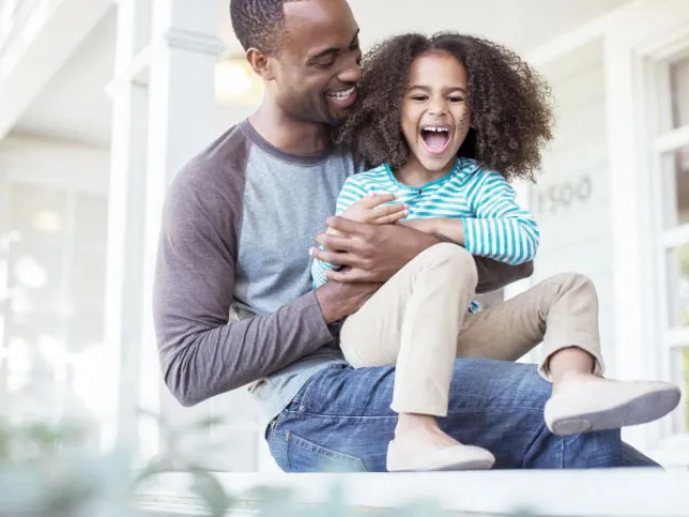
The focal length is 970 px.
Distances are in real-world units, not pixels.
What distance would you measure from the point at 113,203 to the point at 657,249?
6.31 ft

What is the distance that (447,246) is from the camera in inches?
53.1

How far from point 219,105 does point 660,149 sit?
2.19m

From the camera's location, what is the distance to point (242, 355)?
153 cm

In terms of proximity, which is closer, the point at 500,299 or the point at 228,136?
the point at 228,136

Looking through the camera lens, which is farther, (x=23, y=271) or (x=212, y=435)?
(x=23, y=271)

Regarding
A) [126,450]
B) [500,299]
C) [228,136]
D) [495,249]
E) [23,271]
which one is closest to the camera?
[126,450]

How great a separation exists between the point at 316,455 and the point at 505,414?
0.33 m

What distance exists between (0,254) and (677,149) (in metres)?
3.89

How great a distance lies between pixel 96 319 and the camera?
5.89 meters

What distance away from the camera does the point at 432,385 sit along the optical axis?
1262 mm

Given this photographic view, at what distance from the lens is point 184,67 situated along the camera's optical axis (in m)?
2.47

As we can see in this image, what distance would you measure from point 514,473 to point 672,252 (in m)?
2.74

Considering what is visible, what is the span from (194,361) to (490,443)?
492 millimetres

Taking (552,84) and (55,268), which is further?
(55,268)

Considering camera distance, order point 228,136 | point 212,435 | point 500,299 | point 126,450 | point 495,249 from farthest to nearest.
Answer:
point 500,299
point 228,136
point 495,249
point 212,435
point 126,450

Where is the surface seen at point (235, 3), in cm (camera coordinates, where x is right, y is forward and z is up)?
(-20, 175, 46)

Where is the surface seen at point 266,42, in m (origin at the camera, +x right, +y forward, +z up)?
(-0.13, 1.66, 0.37)

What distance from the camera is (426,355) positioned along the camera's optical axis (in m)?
1.27

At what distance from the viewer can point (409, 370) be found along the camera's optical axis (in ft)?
4.19

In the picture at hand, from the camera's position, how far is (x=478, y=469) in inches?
46.5

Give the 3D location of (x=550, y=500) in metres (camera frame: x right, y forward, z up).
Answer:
(0.19, 0.88, -0.22)

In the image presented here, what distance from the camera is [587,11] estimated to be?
3.74 metres
